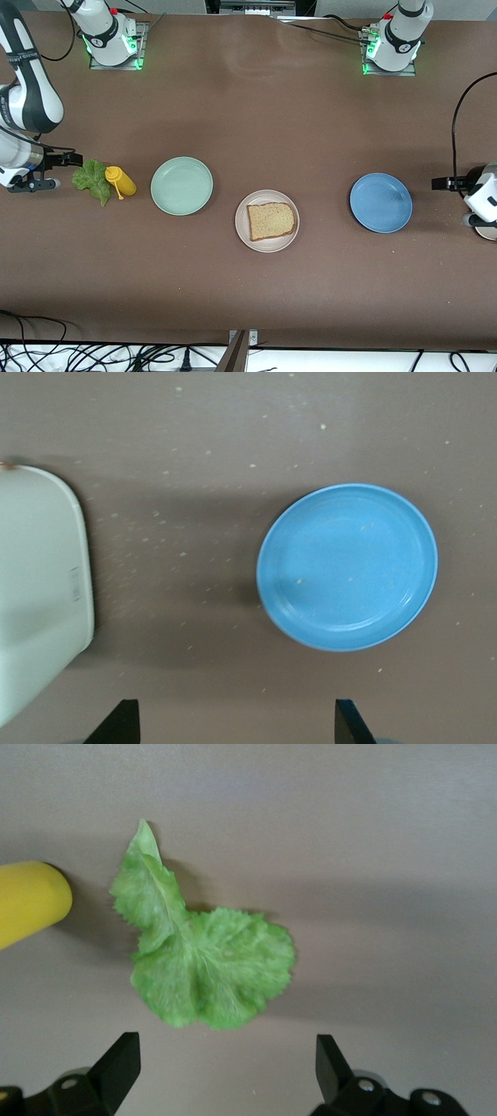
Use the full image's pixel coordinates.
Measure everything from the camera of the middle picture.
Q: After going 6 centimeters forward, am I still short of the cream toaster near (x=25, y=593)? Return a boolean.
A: true
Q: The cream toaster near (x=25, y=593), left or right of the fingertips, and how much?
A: 19.2 centimeters left
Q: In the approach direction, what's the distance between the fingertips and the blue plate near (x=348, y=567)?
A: 22.6 centimeters
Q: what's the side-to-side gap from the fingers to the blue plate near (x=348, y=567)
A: 11.3 centimeters right
